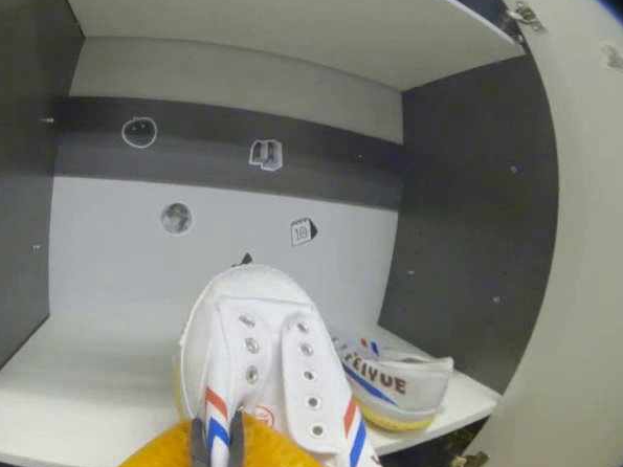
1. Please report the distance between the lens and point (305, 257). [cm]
48.9
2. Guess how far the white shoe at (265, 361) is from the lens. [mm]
156
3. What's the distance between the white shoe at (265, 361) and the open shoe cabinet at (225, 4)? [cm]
42.0
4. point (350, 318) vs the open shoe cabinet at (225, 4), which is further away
point (350, 318)
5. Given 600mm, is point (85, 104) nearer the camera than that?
yes
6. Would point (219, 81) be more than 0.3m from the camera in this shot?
yes
